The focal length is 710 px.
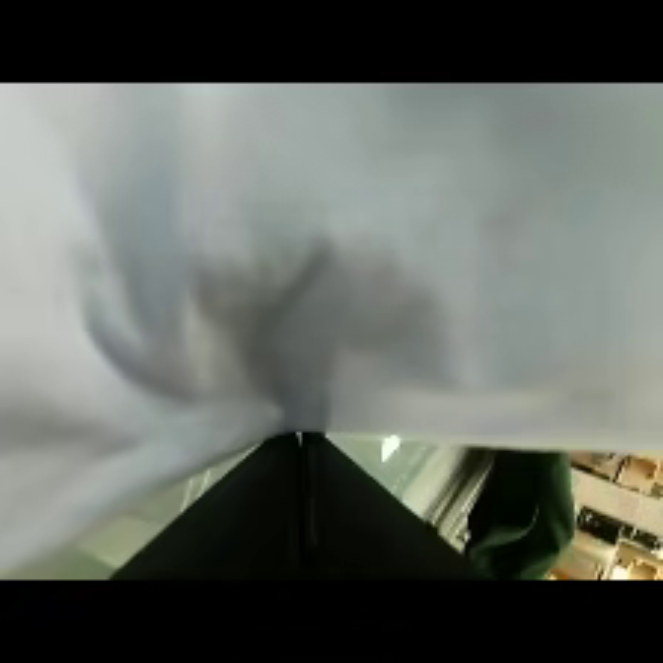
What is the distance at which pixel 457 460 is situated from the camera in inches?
18.46

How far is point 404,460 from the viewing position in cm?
37.6

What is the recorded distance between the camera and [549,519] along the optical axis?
19.90 inches

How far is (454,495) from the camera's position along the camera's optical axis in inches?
18.29

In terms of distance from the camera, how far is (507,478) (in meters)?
0.499

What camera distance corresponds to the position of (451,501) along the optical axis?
461 mm

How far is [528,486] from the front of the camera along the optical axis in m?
0.493

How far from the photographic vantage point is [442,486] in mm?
458

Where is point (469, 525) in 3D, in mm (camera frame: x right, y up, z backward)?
(109, -124, -483)

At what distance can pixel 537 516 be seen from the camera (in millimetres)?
501
